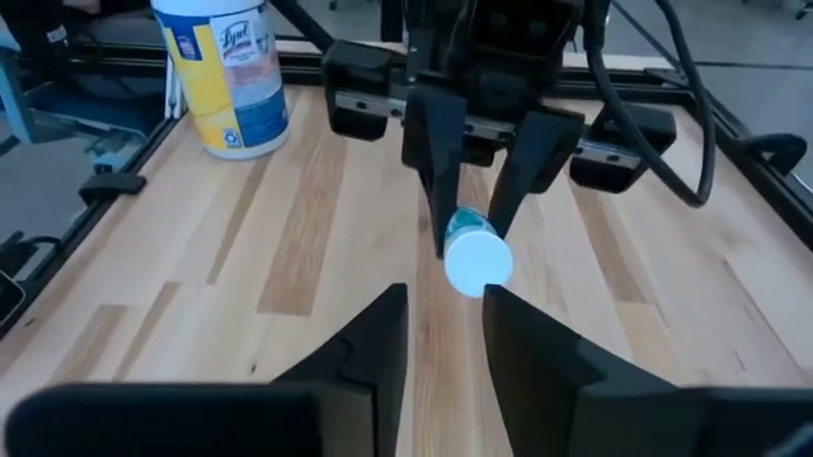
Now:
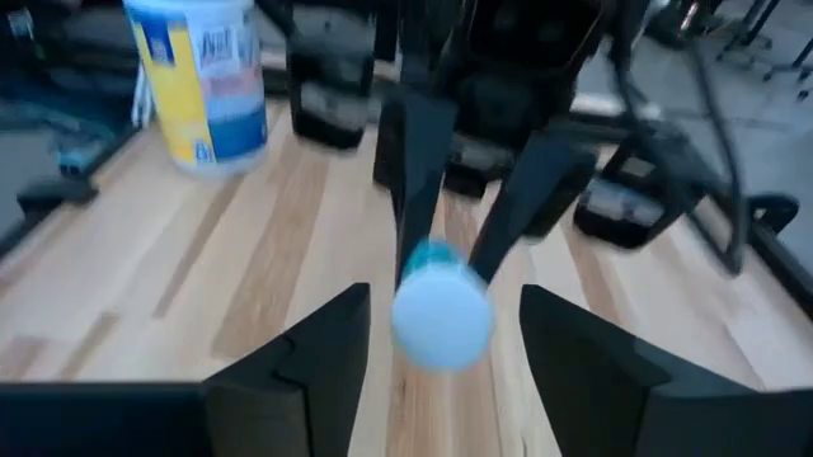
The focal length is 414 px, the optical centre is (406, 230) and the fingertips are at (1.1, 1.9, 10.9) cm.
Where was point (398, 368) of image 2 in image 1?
[421, 309]
